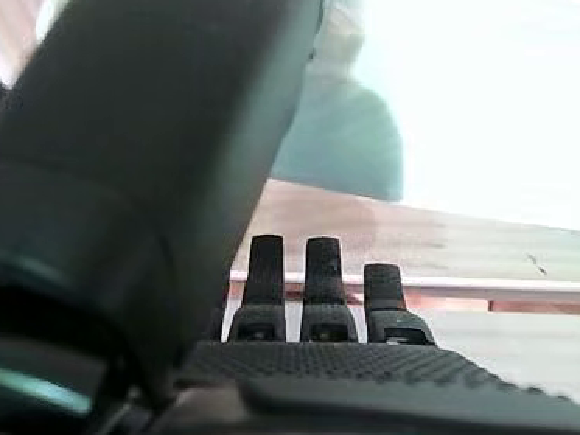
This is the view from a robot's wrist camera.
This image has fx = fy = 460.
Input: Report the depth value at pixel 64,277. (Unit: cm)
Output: It's about 4.9 cm away.
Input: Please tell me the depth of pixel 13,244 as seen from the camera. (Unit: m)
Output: Pixel 13,244 sits about 0.049 m away.
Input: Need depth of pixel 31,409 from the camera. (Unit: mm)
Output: Around 51 mm.
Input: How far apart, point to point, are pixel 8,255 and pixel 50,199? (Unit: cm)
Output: approx 0.7 cm
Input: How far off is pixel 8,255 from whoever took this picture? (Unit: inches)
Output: It's 1.9 in away.
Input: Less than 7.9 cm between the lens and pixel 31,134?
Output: yes
